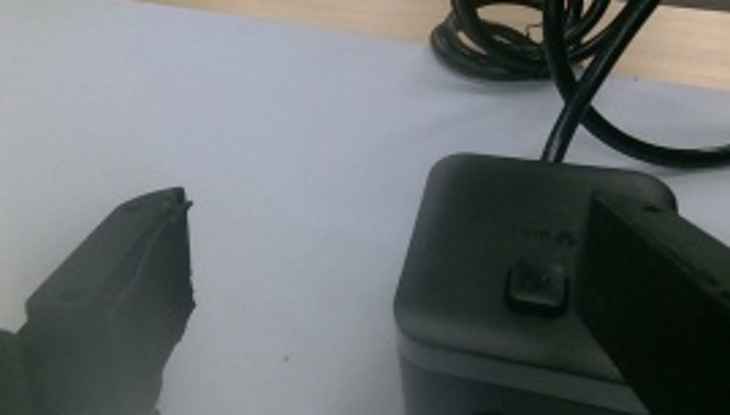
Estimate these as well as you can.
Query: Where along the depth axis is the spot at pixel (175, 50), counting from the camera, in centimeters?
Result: 32.6 cm.
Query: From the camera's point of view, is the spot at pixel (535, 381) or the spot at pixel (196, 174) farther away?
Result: The spot at pixel (196, 174).
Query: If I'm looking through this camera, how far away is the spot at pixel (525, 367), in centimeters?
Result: 12.4 cm.
